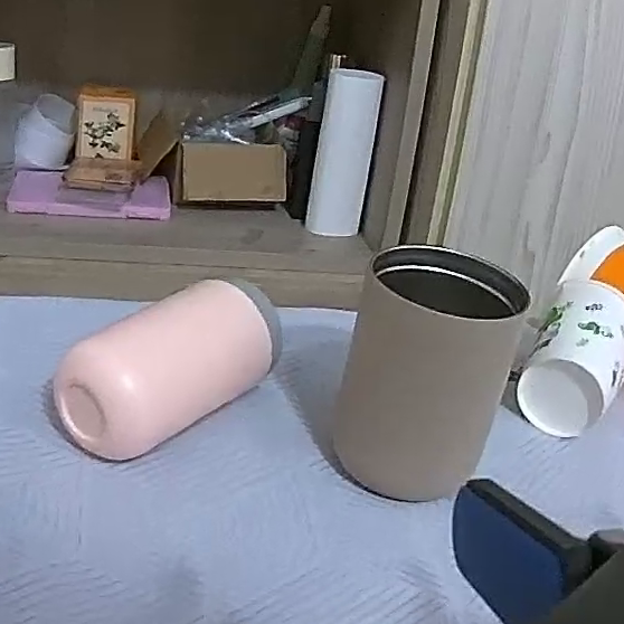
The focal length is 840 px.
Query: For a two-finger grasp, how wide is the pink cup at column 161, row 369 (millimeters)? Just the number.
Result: 60
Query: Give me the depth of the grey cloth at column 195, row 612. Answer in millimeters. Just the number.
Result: 306
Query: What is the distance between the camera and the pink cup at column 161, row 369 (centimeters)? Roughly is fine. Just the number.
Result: 38
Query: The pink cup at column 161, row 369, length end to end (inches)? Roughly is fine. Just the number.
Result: 5
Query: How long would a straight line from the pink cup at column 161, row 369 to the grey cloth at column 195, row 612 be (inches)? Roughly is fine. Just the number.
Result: 5
